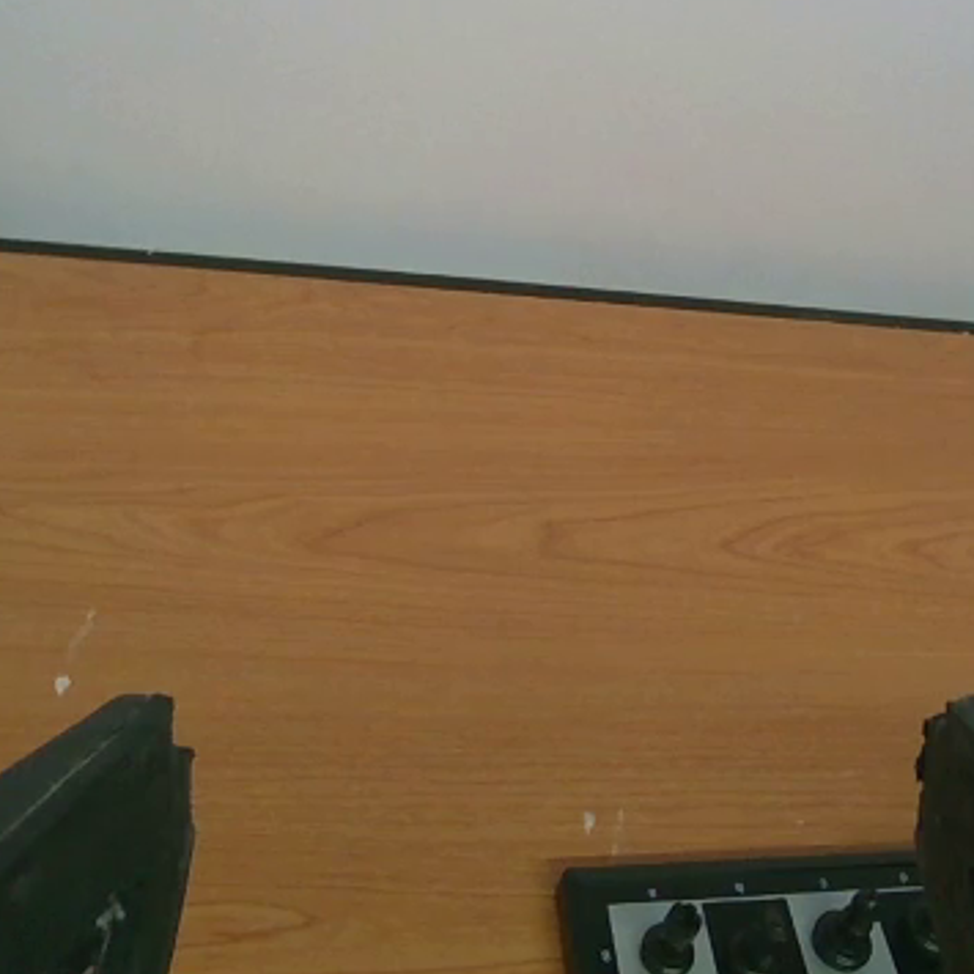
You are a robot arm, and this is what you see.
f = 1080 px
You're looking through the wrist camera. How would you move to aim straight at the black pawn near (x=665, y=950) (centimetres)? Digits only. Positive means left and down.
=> [-3.7, 24.4]
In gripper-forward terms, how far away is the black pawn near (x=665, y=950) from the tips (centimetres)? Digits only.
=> 16.7
